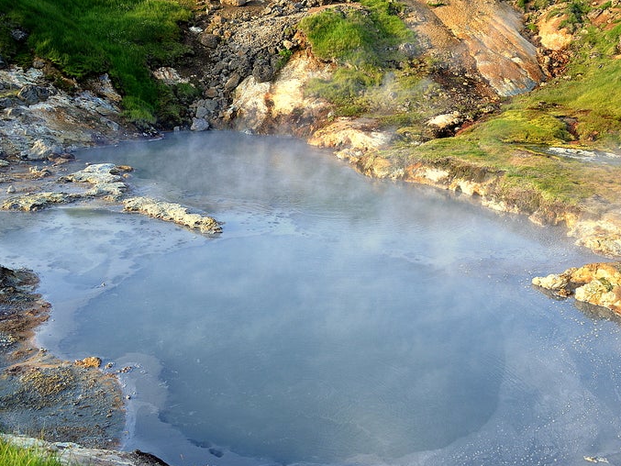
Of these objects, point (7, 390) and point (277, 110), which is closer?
point (7, 390)

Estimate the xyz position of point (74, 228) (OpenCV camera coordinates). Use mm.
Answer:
(-5905, -102, 14499)

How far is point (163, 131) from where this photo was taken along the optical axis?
26.0 metres

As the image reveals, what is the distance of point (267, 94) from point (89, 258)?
1573cm

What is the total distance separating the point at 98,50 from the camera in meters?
27.4

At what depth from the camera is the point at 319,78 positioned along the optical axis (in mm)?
26459

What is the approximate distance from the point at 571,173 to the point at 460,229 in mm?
4745

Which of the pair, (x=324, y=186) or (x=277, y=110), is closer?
(x=324, y=186)

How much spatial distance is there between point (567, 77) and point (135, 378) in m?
24.3

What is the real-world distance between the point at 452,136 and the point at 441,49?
7.13 metres

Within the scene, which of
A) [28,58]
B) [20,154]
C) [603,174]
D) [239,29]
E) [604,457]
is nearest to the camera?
[604,457]

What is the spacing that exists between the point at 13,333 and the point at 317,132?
1699 centimetres

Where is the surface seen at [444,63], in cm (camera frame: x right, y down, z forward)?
(639, -807, 2655)

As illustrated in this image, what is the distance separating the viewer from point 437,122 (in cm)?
2304

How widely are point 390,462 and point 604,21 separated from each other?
29.0 meters

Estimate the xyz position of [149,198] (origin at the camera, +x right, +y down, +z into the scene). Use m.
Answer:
(-4.66, -1.00, 16.62)

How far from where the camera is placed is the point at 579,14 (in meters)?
29.4

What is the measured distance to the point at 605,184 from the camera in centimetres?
1596

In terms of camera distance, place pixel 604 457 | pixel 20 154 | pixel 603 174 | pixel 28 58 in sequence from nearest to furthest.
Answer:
pixel 604 457 < pixel 603 174 < pixel 20 154 < pixel 28 58

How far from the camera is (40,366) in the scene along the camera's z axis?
8.75 meters

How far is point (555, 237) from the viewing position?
14304 mm

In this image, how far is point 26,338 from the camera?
9.56 metres

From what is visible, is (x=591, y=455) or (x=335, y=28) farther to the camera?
(x=335, y=28)
